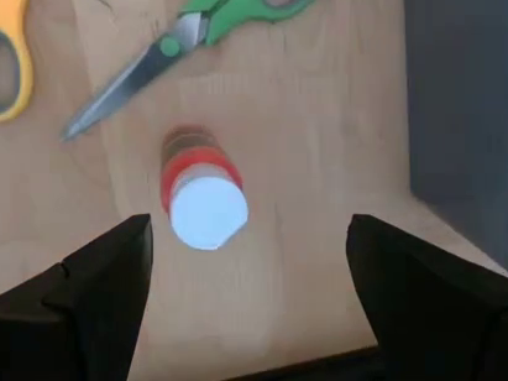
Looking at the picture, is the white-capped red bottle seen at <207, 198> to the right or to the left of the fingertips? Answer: left
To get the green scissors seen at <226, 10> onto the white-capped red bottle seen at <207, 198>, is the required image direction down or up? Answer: down
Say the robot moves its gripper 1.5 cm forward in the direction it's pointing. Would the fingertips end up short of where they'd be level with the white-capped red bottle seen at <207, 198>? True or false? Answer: true
